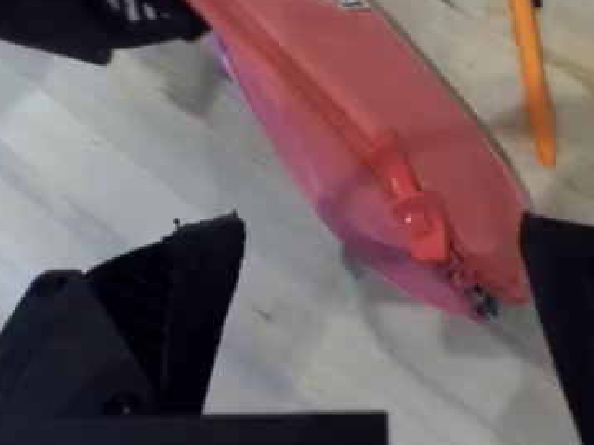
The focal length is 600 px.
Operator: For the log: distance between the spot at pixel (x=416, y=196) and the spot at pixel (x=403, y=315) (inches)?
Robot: 5
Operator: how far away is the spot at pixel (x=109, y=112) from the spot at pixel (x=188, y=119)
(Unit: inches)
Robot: 2
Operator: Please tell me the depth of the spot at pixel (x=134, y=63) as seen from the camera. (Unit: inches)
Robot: 15
